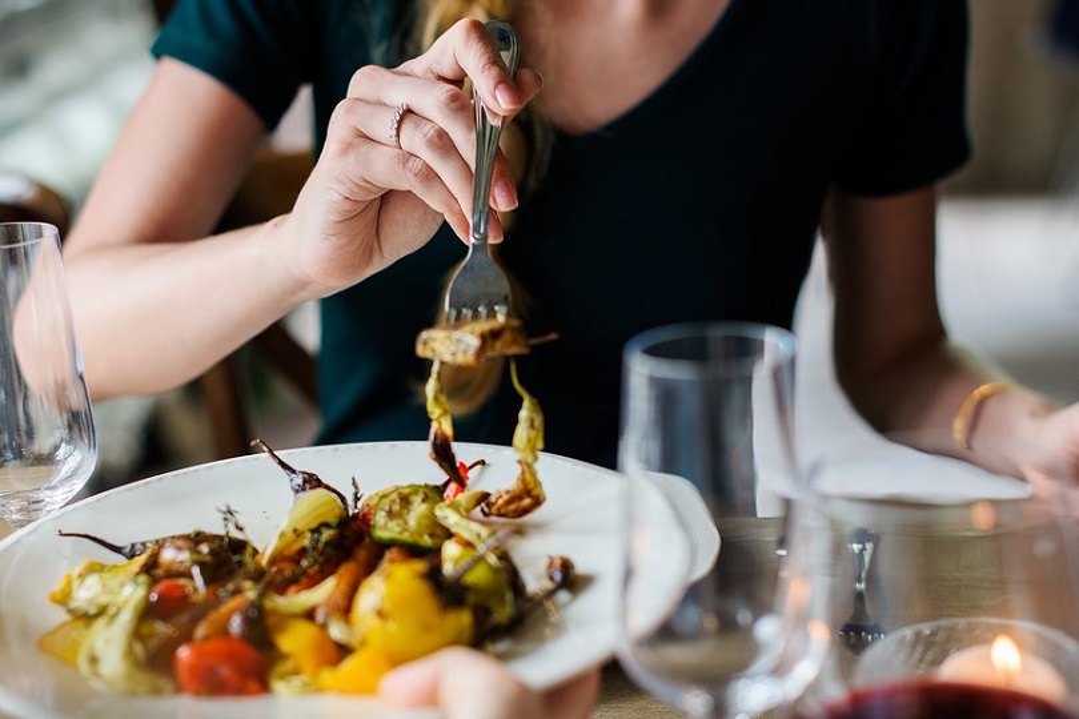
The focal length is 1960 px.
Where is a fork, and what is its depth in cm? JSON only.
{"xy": [480, 265], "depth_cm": 106.6}
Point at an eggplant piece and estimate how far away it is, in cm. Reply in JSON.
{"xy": [184, 553], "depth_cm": 95.4}
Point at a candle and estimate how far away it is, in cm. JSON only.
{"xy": [1005, 670], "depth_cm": 82.3}
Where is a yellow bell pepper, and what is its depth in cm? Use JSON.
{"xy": [406, 613], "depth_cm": 86.9}
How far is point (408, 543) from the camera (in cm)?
96.9
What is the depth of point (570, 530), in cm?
100.1
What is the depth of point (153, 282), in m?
1.338
